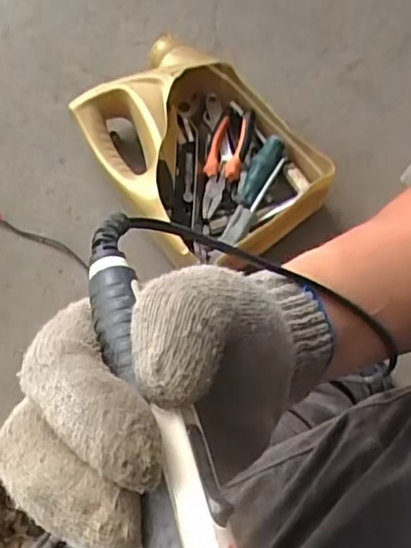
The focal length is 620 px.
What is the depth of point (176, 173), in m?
0.728
